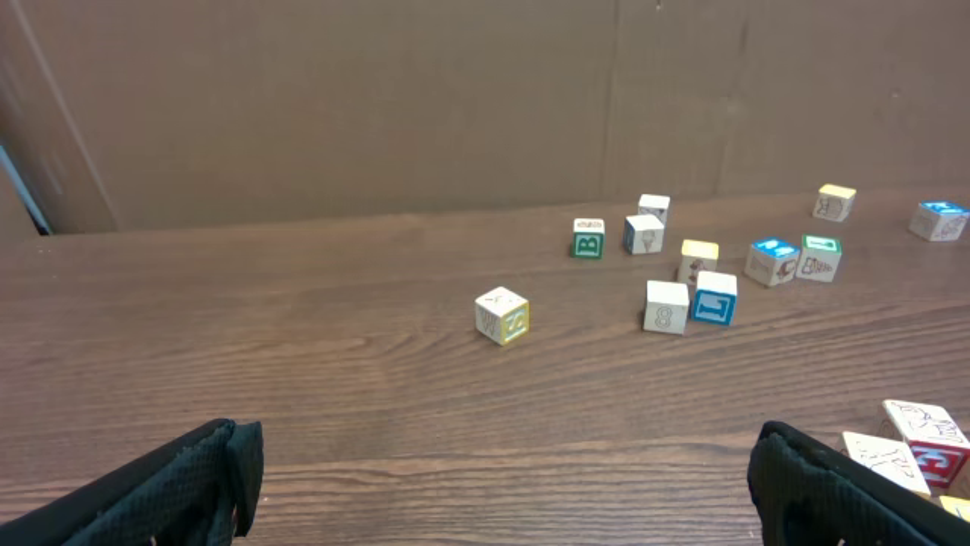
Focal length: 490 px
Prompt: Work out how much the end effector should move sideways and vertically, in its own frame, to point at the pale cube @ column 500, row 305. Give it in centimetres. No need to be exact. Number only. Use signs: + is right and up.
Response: +1, -12

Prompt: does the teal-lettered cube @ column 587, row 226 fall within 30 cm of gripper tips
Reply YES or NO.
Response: NO

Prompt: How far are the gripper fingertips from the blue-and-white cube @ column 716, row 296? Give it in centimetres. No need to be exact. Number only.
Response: 34

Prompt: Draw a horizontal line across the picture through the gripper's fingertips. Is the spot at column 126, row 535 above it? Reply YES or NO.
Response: NO

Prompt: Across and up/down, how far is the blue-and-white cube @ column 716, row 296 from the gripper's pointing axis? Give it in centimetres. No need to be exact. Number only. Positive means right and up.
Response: +18, -11

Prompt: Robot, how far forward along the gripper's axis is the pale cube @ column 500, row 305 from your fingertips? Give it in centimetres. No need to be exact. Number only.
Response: 26

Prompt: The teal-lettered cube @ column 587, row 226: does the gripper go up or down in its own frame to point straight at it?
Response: down

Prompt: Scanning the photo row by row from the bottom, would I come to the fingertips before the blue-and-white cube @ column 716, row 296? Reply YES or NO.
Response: YES

